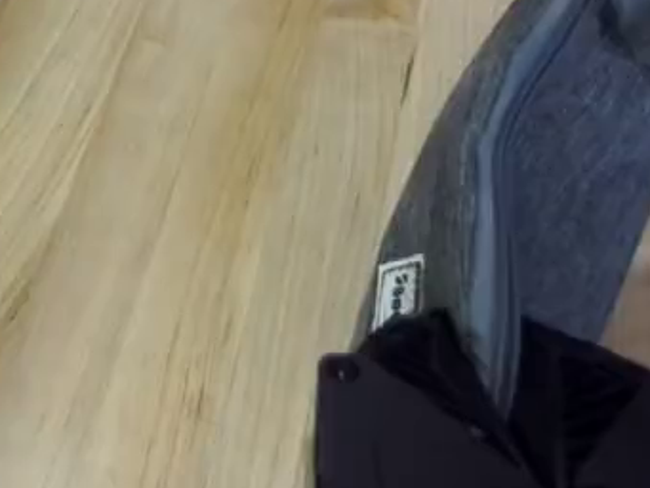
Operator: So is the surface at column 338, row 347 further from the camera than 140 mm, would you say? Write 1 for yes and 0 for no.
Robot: 1
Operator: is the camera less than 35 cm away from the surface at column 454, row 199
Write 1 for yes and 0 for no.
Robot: 1
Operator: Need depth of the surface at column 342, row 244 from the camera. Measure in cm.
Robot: 28.7 cm
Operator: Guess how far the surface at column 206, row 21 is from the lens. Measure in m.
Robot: 0.349 m
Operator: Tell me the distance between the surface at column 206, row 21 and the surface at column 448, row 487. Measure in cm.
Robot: 28.5 cm
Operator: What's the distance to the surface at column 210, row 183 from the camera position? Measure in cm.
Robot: 30.3 cm
